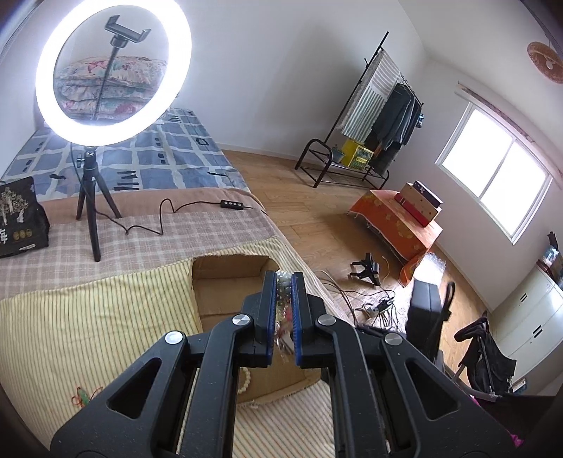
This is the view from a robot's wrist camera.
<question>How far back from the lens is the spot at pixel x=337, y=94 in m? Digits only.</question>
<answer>1.94</answer>
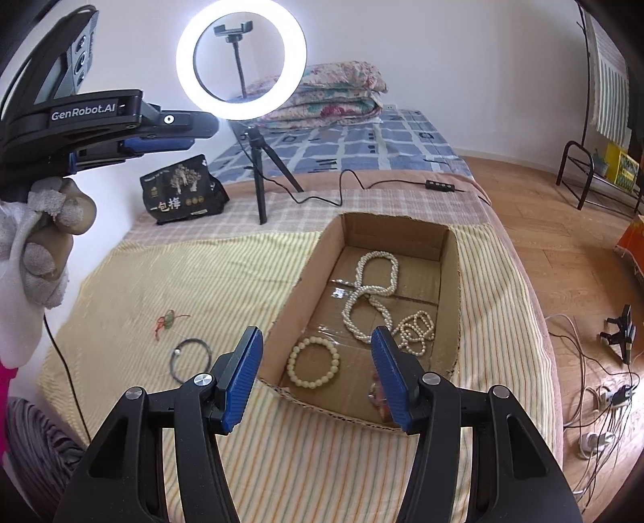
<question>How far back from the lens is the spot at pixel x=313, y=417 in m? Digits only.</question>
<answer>0.22</answer>
